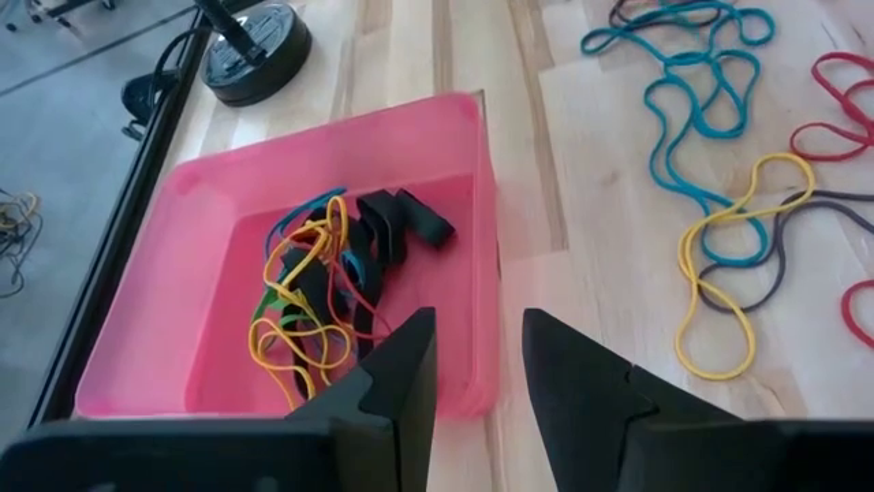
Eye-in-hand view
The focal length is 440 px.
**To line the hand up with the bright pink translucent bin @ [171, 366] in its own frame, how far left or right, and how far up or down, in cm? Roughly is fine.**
Left by 20 cm and down by 13 cm

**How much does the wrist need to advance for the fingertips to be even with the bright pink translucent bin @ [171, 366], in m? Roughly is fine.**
0.17 m

